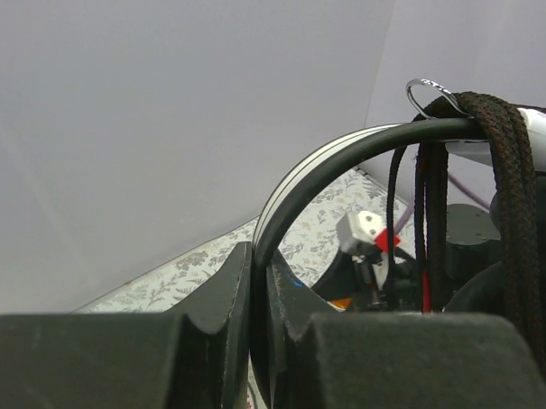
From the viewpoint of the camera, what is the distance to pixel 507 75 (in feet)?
2.291

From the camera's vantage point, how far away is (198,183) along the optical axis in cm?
77.6

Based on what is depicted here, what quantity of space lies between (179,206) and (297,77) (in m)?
0.386

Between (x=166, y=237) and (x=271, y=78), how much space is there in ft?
1.380

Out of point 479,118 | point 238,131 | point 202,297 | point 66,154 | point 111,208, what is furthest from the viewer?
point 238,131

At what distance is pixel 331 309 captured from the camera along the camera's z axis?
82 millimetres

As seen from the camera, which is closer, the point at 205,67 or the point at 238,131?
the point at 205,67

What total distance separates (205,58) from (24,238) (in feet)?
1.473

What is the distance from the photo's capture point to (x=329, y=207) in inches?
38.00

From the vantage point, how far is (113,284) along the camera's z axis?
30.92 inches

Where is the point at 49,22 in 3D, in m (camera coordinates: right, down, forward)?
(-0.297, -0.242, 0.459)

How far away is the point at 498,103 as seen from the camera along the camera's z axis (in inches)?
4.92

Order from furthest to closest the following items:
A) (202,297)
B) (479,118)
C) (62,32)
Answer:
(62,32), (479,118), (202,297)

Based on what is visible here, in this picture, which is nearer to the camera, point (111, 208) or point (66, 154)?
point (66, 154)

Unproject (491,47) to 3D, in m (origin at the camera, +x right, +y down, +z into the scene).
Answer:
(0.427, -0.308, 0.703)

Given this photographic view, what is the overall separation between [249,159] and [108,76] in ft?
1.201

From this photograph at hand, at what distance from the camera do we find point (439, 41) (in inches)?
30.68

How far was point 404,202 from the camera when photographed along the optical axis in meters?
0.991

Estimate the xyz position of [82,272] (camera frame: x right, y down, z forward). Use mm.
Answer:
(-396, 142, 717)

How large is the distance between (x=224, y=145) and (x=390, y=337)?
2.467 feet

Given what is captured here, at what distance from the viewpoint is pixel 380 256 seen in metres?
0.354

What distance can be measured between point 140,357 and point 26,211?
2.222 ft

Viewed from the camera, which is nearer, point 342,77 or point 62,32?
point 62,32
